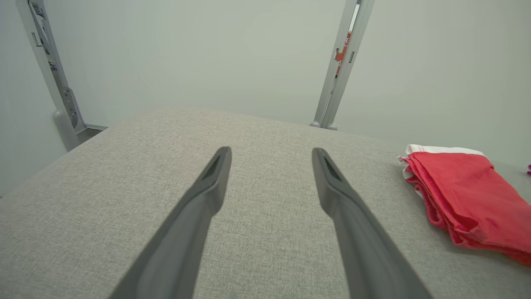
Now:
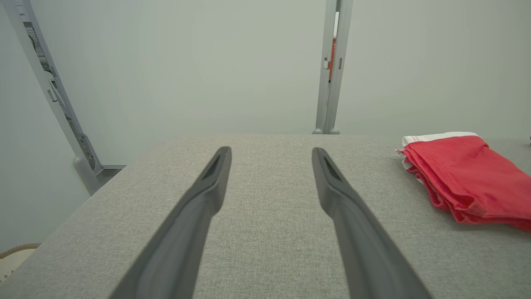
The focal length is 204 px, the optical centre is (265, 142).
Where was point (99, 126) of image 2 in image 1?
[86, 82]
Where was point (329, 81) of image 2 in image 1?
[336, 76]
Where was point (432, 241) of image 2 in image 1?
[424, 260]
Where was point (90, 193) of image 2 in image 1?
[67, 151]
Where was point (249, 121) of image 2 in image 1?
[247, 102]
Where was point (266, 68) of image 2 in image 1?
[273, 48]
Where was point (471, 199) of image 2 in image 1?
[474, 223]
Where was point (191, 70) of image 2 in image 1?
[193, 37]
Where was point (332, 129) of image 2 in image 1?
[331, 125]
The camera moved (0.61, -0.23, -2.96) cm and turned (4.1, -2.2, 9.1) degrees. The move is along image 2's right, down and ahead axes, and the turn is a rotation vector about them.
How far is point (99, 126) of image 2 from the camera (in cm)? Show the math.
Match in image 1: (86, 82)
Lens distortion: too large to triangulate
Estimated depth ≈ 82.4 cm
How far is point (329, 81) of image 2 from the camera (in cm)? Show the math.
Match in image 1: (336, 76)
Lens distortion: small
Without the rotation = (336, 76) rotated by (-4.1, 2.2, -9.1) degrees = (333, 80)
Shift in x = 333 - 329 = 4 px, too small to triangulate
Estimated depth ≈ 72.1 cm
